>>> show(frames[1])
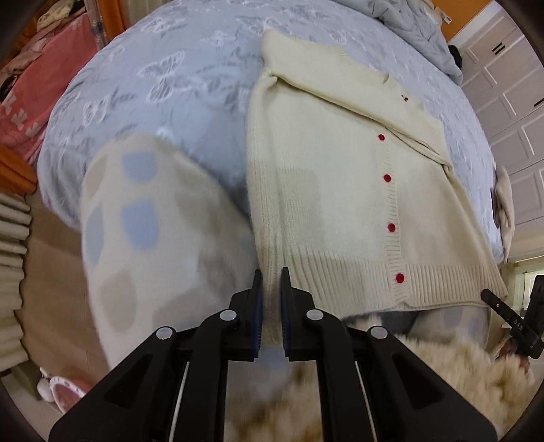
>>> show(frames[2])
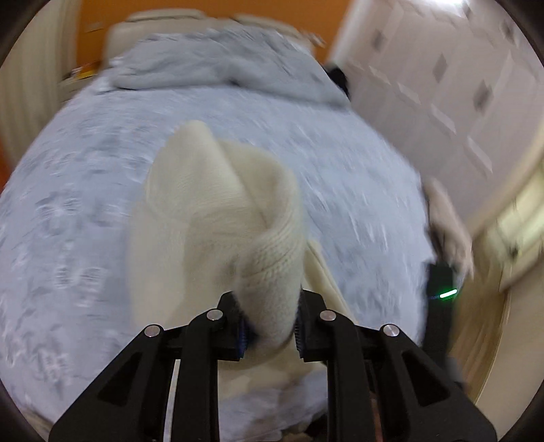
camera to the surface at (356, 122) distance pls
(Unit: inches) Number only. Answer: 42.4
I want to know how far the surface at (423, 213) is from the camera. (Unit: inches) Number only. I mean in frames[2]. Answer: 25.2
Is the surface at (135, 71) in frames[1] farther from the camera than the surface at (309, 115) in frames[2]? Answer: No.
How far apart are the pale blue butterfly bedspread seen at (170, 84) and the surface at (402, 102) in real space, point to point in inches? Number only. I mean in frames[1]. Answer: 18.6
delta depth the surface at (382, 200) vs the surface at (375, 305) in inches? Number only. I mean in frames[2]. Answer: 9.4
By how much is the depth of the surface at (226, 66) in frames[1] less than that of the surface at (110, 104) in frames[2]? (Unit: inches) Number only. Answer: 10.5
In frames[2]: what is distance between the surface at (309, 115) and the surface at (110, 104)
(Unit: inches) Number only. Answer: 35.0
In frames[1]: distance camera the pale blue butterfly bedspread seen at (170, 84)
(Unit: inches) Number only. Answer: 9.9
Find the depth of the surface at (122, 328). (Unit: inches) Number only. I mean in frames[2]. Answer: 8.1
